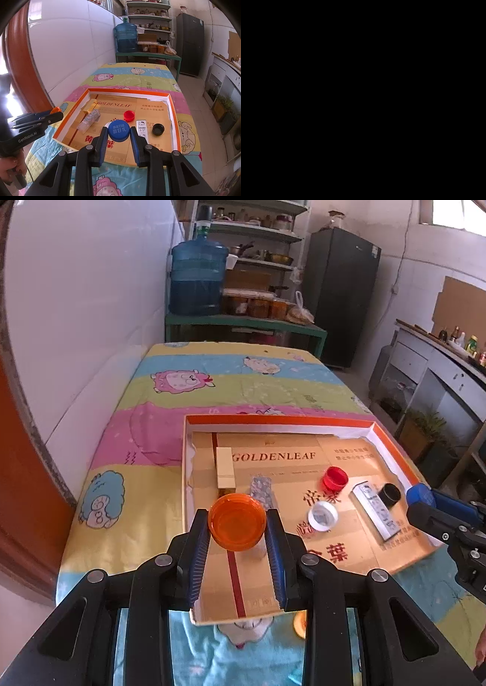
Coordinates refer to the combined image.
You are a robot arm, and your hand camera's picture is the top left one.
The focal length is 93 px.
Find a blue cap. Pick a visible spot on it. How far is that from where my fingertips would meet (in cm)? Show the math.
Where the fingertips would meet: at (120, 130), depth ≈ 12.9 cm
Blue cap: at (119, 130), depth ≈ 11.5 cm
Forward = object depth - fingertip depth = 11.5 - 12.9 = -1.4 cm
Right of the fingertips ≈ -0.1 cm
Down from the fingertips ≈ -0.4 cm
Total distance = √(forward² + right² + down²) = √((-1.4)² + (-0.1)² + (-0.4)²) = 1.5 cm
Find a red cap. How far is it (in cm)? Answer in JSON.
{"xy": [129, 115], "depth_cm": 25.3}
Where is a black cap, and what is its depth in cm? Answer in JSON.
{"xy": [157, 129], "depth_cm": 21.1}
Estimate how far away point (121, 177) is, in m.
0.142
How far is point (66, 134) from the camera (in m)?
0.227
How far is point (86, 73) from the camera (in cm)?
51.0
